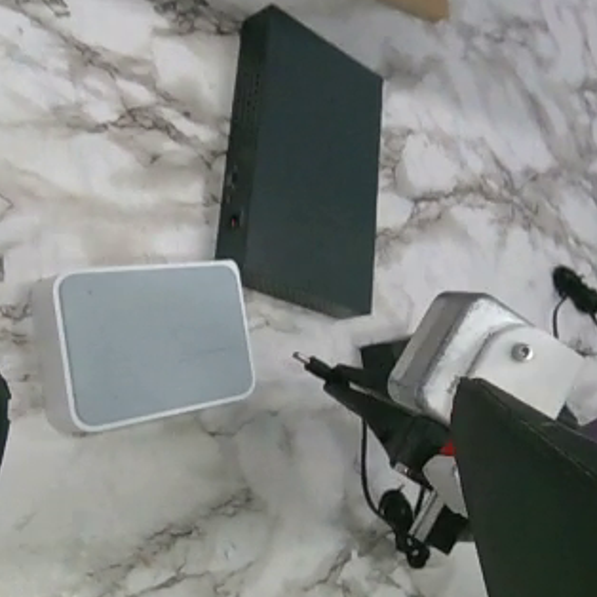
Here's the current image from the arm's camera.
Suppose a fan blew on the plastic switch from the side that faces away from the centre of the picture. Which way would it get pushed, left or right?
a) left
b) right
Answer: b
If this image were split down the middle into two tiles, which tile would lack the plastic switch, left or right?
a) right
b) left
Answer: a
